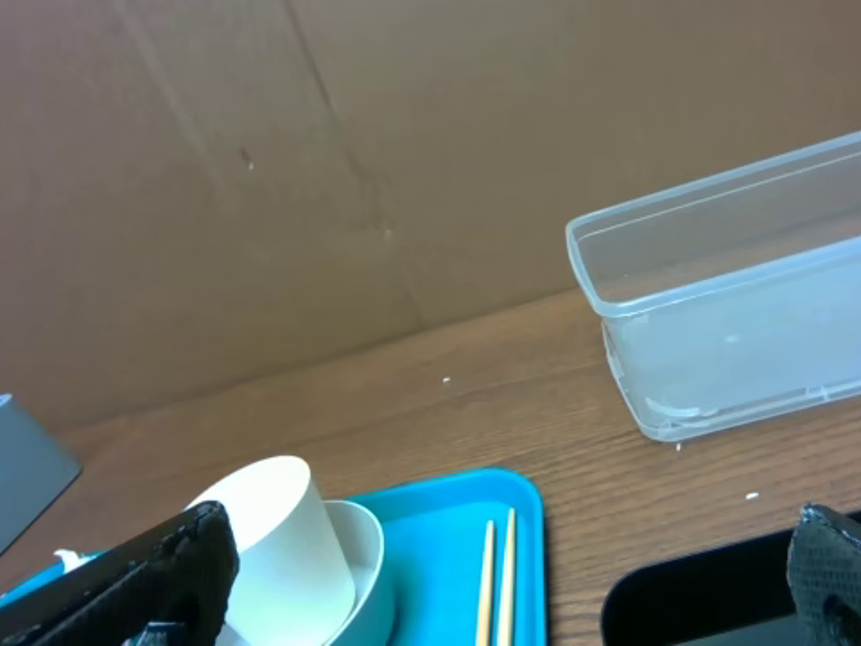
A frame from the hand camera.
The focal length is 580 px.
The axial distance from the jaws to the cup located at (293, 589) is 127 mm.
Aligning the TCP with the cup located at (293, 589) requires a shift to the left.
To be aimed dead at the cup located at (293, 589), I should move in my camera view down.
